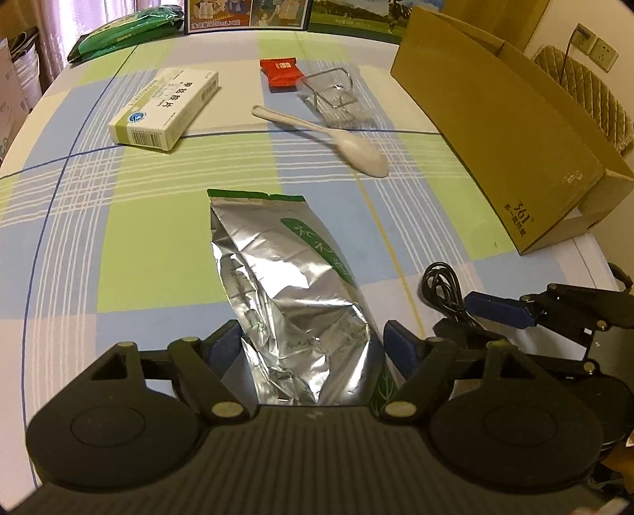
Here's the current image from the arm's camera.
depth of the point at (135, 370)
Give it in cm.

Roughly 7.1 cm.

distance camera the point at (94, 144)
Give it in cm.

Roughly 22.7 cm.

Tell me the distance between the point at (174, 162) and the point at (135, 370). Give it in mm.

Roughly 210 mm.

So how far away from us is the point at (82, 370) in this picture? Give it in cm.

Roughly 13.3 cm.

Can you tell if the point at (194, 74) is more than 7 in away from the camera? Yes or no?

Yes.

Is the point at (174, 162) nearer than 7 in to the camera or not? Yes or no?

No.

